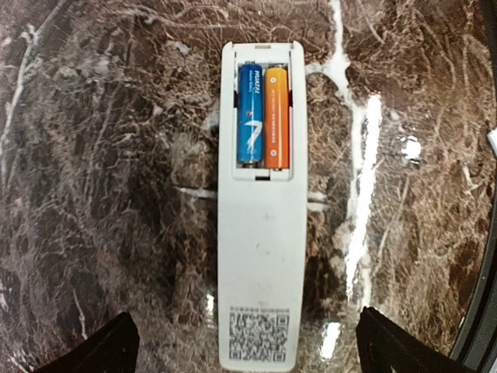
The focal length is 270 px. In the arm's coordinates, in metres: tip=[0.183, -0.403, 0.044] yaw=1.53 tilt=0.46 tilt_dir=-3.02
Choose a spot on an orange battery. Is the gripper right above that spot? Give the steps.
Orange battery: at (276, 124)
Spot straight below the gripper: (250, 317)
Gap right in the image ≈ 0.012 m
Gap up in the image ≈ 0.079 m
Image right, in the arm's axes = (cos(yaw), sin(yaw)) = (cos(1.53), sin(1.53)) = (0.041, 0.999)
Image up, in the arm's axes = (-sin(yaw), cos(yaw)) = (-0.999, 0.041)
Move = gap right · image right + gap up · image up = 0.012 · (0.041, 0.999) + 0.079 · (-0.999, 0.041) = (-0.078, 0.015) m
New position = tip + move = (0.183, -0.403) + (-0.078, 0.015) = (0.105, -0.388) m
Distance to move = √((-0.078)² + 0.015²) = 0.079 m
Lined up (within 0.02 m)? 0.079 ≥ 0.02, so no
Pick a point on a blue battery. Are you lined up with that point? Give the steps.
Blue battery: at (251, 114)
Spot straight below the gripper: (250, 317)
Gap right in the image ≈ 0.002 m
Gap up in the image ≈ 0.083 m
Image right, in the arm's axes = (cos(yaw), sin(yaw)) = (cos(1.53), sin(1.53)) = (0.041, 0.999)
Image up, in the arm's axes = (-sin(yaw), cos(yaw)) = (-0.999, 0.041)
Move = gap right · image right + gap up · image up = 0.002 · (0.041, 0.999) + 0.083 · (-0.999, 0.041) = (-0.083, 0.005) m
New position = tip + move = (0.183, -0.403) + (-0.083, 0.005) = (0.100, -0.398) m
Distance to move = √((-0.083)² + 0.005²) = 0.083 m
Lined up (within 0.02 m)? 0.083 ≥ 0.02, so no
